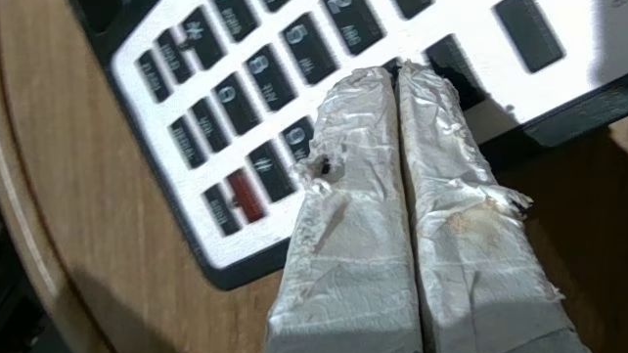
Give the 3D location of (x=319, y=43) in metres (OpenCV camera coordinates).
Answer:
(0.001, -0.031, 0.142)

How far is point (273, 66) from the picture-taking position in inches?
6.01

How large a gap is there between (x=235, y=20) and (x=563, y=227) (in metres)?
0.097

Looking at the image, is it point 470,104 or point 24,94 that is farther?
point 24,94

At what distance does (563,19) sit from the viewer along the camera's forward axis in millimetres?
109

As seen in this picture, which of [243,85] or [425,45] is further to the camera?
[243,85]

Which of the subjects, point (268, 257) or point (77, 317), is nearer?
point (268, 257)

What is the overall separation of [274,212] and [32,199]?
0.535ft

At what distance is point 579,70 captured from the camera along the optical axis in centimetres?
11.0

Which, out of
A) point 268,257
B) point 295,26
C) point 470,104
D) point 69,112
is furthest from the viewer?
point 69,112

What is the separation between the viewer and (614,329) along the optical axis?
0.513ft

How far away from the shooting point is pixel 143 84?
186mm

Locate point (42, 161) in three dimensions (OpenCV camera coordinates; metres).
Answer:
(-0.116, -0.006, 0.270)

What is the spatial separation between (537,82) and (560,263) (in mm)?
62

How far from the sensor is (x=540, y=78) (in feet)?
0.375

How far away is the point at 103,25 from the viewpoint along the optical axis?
19.1cm

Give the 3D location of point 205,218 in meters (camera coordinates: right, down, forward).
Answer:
(-0.032, 0.012, 0.185)

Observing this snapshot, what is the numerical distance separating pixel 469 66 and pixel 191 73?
8.2 centimetres

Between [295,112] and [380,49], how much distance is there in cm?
2.9

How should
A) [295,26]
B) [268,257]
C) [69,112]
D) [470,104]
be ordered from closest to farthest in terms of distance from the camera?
[470,104], [295,26], [268,257], [69,112]

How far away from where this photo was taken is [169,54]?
0.175 meters

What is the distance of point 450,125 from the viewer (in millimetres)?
105

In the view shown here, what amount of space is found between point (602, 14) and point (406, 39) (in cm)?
3.9
